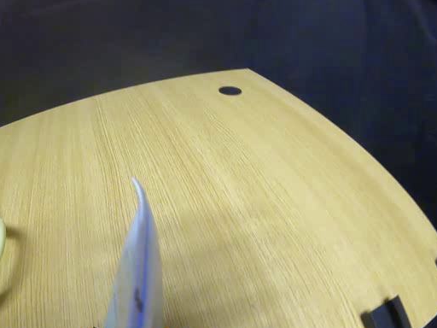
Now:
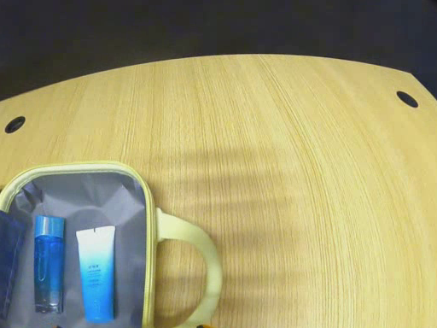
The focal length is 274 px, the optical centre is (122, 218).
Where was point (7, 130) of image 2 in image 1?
out of view
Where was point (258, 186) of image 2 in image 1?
[65, 192]
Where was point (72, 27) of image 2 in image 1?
out of view
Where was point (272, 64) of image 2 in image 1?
[103, 100]
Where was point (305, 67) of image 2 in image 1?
[132, 94]
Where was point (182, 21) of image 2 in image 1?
[21, 83]
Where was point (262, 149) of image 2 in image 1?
[74, 166]
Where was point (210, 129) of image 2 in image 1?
[38, 162]
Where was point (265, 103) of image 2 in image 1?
[85, 132]
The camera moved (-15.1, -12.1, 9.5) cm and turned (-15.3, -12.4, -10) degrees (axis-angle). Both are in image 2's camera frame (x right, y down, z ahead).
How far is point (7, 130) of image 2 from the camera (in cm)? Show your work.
In image 1: out of view, so can't triangulate
Estimated depth ≈ 54.6 cm
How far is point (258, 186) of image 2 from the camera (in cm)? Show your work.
In image 1: (65, 192)
Lens distortion: too large to triangulate
Estimated depth ≈ 31.5 cm
